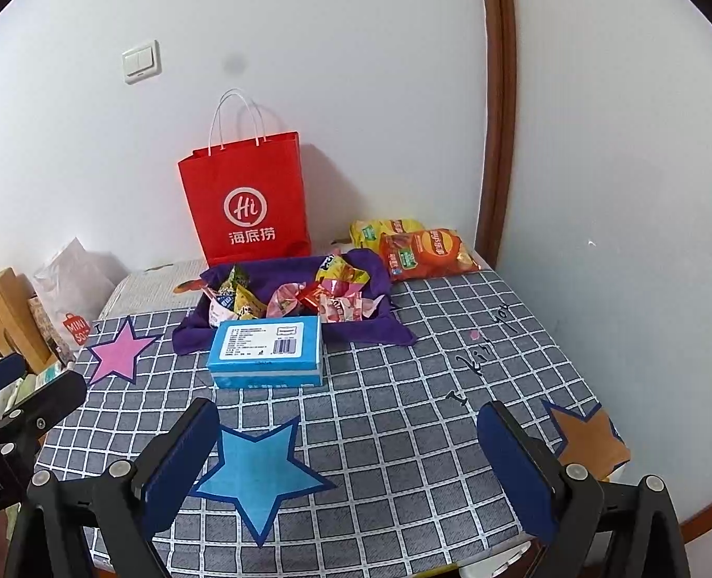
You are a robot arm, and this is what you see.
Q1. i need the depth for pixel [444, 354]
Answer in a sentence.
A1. I'd say 46.3 centimetres.

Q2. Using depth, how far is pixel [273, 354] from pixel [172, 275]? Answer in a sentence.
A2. They're about 45.6 centimetres apart.

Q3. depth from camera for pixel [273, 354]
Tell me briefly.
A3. Approximately 40.3 centimetres.

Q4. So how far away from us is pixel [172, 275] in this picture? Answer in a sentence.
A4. Pixel [172, 275] sits about 68.6 centimetres away.

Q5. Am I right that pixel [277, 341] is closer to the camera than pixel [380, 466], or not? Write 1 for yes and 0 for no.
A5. 0

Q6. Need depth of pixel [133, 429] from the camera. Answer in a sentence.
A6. That's 35.0 centimetres.

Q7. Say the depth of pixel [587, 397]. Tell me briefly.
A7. About 37.2 centimetres from the camera.

